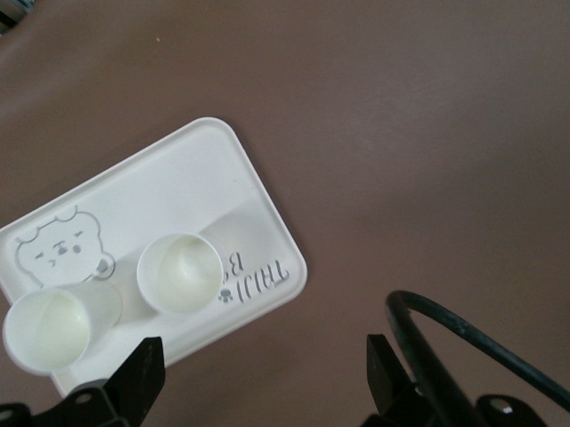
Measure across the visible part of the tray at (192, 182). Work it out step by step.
Physical size ≈ 21.9 cm
Edges: (98, 175), (194, 350)
Size in the image = √((194 − 98)² + (350 − 175)²) = 200 px
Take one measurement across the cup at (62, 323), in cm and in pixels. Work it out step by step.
Physical size ≈ 7.2 cm
Edges: (50, 288), (76, 360)
Size in the image = √((76 − 50)² + (360 − 288)²) = 77 px
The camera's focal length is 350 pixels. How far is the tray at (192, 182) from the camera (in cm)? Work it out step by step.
Depth = focal length × physical size / size in the image = 350 × 21.9 / 200 = 38.3 cm
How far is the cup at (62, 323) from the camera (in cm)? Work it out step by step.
Depth = focal length × physical size / size in the image = 350 × 7.2 / 77 = 32.7 cm
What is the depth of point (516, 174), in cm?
38.0
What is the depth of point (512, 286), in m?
0.380
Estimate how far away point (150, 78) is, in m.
0.380
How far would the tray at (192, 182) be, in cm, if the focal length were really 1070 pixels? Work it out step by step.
Depth = focal length × physical size / size in the image = 1070 × 21.9 / 200 = 117.2 cm
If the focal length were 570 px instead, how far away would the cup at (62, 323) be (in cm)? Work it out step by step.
Depth = focal length × physical size / size in the image = 570 × 7.2 / 77 = 53.3 cm
